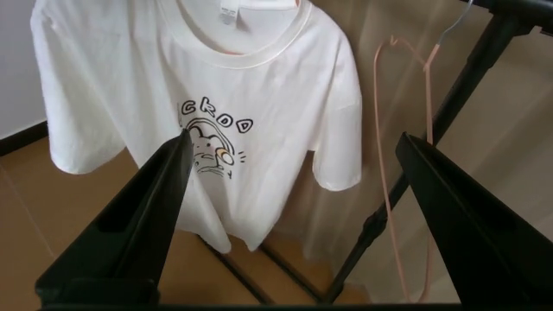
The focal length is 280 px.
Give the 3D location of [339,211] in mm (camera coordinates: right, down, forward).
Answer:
(231, 204, 982)

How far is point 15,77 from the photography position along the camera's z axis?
1.29 m

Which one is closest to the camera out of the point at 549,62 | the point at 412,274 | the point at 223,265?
the point at 549,62

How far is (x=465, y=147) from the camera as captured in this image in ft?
1.85

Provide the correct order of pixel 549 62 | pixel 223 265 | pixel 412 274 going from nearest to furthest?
1. pixel 549 62
2. pixel 412 274
3. pixel 223 265

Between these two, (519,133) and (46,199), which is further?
(46,199)

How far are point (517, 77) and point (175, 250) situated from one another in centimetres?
126.9

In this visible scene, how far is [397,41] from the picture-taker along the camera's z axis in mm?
526

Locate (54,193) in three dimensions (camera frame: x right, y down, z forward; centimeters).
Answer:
(-101.9, 18.6, 128.5)

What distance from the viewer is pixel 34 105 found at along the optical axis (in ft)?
4.61

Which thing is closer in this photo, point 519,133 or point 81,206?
point 519,133

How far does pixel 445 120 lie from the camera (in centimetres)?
31.8

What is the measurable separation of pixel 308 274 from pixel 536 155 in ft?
3.05

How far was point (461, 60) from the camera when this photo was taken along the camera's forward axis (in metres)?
0.47

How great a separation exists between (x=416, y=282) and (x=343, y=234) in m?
0.28

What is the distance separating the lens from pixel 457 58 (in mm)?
475

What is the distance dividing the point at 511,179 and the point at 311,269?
86.2cm

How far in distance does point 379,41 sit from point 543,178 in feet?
1.22

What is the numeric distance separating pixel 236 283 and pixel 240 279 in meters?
0.02

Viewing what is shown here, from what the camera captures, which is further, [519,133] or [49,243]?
[49,243]

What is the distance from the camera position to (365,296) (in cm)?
116.0

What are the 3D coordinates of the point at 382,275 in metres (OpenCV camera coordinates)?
(0.400, 0.449, 1.017)

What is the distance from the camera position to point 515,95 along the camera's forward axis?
1.516ft
